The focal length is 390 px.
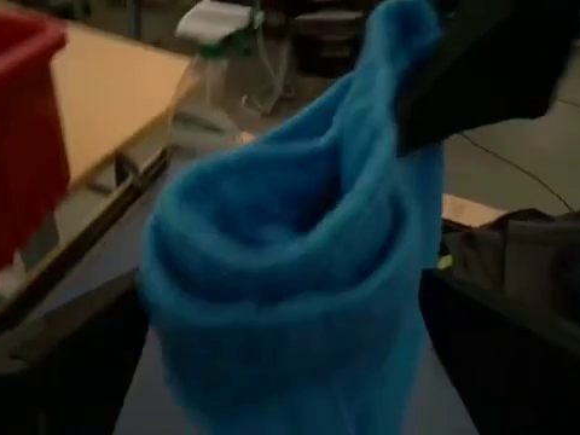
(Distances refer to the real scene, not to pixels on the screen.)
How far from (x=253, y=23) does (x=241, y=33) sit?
1.9cm

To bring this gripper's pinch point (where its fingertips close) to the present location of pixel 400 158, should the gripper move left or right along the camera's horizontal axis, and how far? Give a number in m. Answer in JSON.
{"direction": "right", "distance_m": 0.032}

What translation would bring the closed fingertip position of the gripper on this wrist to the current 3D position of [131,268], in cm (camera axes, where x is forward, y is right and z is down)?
(38.4, -20.9, 4.7)

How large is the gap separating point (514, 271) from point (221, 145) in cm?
40.8

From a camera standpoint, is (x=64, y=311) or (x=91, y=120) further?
(x=91, y=120)

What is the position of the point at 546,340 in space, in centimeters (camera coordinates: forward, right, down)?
(7.0, 4.4, 2.1)

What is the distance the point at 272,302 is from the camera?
0.092m

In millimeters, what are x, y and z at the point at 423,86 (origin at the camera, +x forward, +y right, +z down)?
(132, 44, -43)

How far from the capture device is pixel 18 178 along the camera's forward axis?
0.416 meters

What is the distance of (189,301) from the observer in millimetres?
90

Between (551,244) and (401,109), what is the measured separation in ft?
1.539

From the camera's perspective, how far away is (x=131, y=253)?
513 mm

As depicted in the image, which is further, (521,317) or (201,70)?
(201,70)

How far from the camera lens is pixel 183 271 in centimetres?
9.1

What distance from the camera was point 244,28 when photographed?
475 millimetres

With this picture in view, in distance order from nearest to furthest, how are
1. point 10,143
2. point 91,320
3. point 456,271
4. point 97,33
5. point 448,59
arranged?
point 91,320, point 448,59, point 10,143, point 456,271, point 97,33

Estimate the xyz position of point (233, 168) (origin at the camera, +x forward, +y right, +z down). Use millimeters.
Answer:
(104, -15, -13)

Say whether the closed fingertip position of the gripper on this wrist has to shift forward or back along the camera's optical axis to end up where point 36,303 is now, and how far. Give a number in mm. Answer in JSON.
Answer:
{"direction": "forward", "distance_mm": 311}

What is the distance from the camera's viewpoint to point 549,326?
76mm

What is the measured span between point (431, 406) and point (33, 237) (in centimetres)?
51.6

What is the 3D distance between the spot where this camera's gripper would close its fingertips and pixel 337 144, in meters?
0.043

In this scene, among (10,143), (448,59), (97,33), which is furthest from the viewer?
(97,33)

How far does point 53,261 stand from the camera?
463 millimetres

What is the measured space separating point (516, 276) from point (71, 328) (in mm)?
518

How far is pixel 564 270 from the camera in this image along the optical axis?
470 mm

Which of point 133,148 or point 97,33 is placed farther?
point 97,33

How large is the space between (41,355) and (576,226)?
0.599 m
